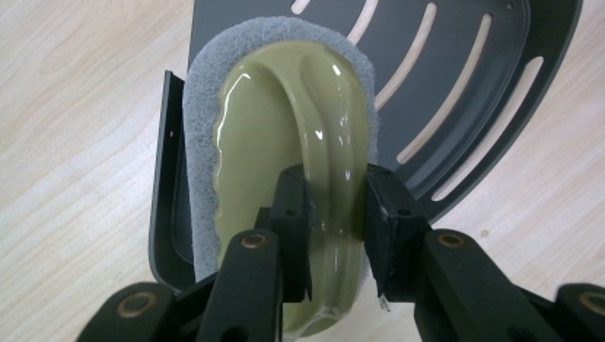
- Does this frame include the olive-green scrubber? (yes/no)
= Yes.
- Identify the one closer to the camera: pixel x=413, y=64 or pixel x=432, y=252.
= pixel x=432, y=252
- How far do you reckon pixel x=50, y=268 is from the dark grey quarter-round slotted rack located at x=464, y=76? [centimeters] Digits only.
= 30.5
